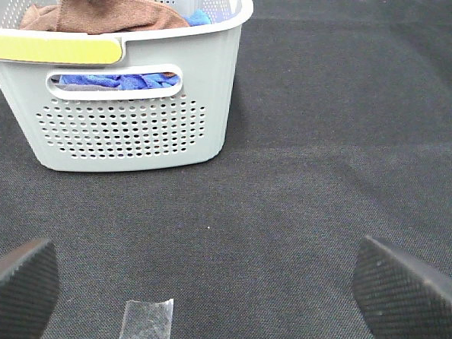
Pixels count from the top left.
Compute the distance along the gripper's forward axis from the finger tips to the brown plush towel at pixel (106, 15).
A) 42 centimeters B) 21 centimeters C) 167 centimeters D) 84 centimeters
A) 42 centimeters
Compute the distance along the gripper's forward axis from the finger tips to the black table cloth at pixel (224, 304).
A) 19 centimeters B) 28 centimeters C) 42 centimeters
A) 19 centimeters
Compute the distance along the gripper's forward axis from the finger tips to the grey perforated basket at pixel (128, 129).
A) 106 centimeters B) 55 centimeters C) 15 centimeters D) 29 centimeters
D) 29 centimeters
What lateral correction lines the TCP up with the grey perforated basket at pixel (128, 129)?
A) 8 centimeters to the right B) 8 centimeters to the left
B) 8 centimeters to the left
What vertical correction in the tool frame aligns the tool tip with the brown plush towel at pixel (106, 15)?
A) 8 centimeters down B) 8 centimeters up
B) 8 centimeters up
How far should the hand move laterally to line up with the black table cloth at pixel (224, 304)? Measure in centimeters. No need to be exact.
2 centimeters to the right
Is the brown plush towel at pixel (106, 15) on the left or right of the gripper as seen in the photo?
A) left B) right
A) left
